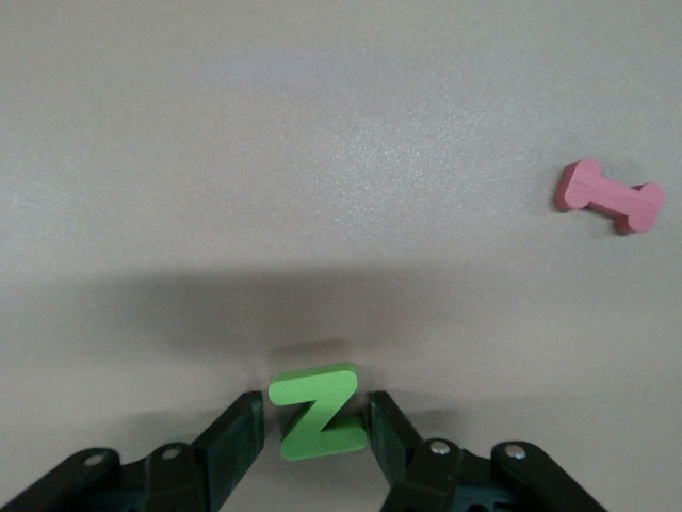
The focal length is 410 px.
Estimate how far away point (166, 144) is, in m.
0.14
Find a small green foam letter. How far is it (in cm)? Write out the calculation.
Position in the image: (315, 434)
Opposite edges: (310, 369), (324, 455)
Span in the image = √((324 - 310)² + (455 - 369)²) = 87 px
Physical span ≈ 3.0 cm
Distance = focal length · physical span / span in the image = 410 · 3.0 / 87 = 14.1 cm
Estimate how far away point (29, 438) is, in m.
0.15
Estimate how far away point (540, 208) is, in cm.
14.5
